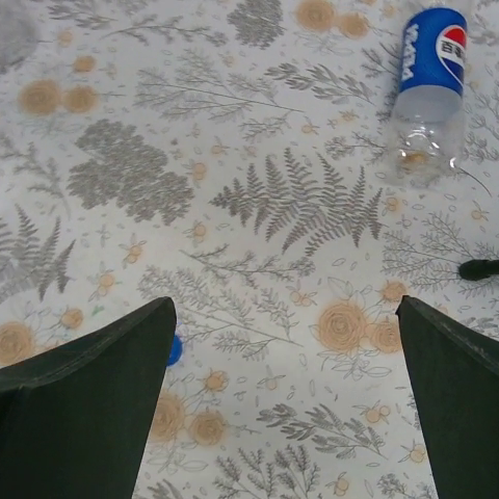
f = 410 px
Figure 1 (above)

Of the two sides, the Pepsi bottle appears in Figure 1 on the right.
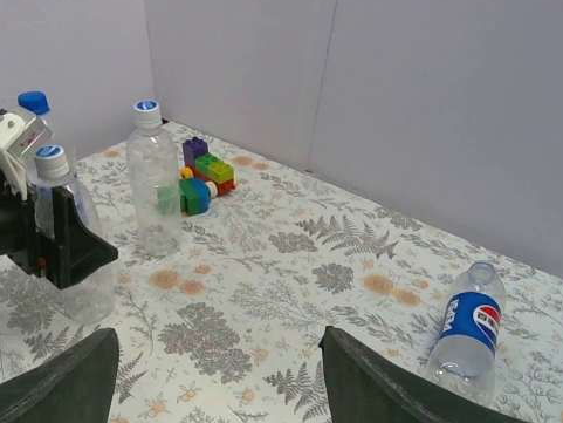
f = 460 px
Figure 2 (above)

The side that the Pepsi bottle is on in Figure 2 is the right.
